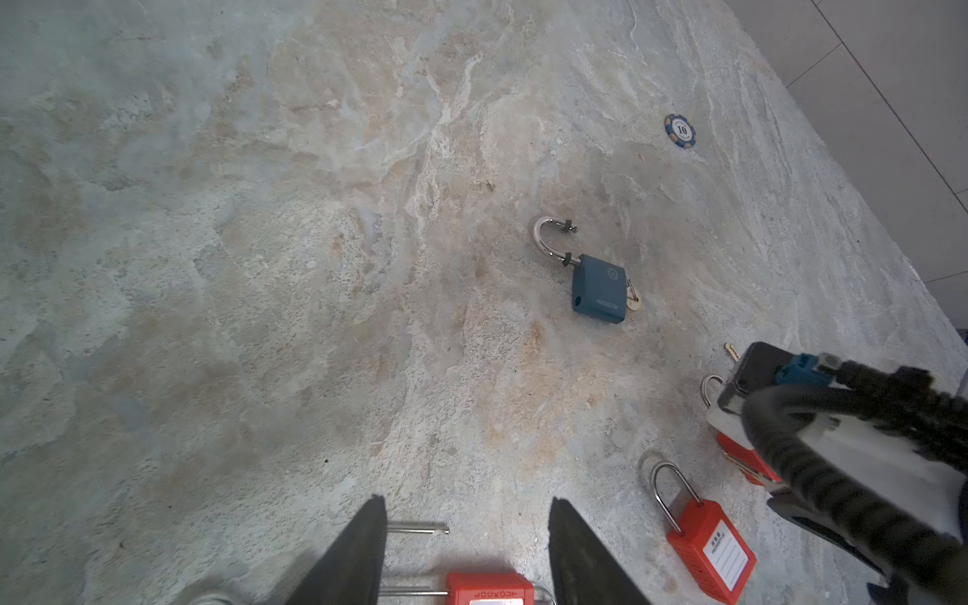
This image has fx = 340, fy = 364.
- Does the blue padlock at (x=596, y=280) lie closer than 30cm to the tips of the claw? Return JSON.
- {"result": true}
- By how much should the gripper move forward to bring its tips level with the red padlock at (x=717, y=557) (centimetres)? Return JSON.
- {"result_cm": 7.2}
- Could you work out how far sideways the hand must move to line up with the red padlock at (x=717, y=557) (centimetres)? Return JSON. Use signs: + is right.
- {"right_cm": 17.0}
